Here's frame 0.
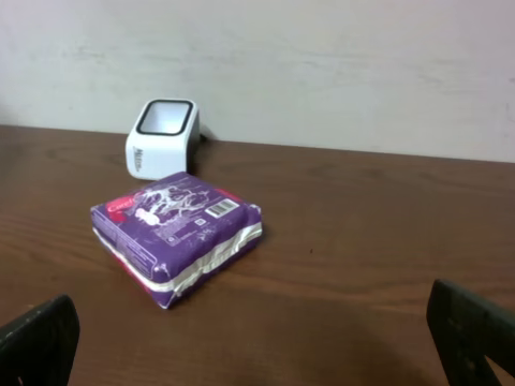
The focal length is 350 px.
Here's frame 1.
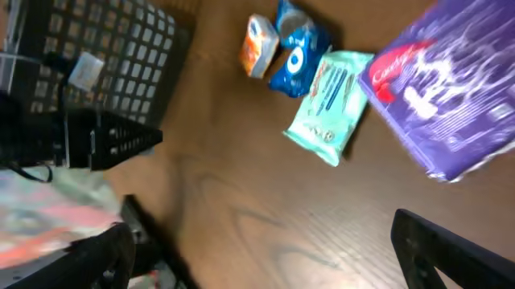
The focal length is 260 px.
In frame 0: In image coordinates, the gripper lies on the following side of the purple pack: right.
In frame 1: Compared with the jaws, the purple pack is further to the right in the image.
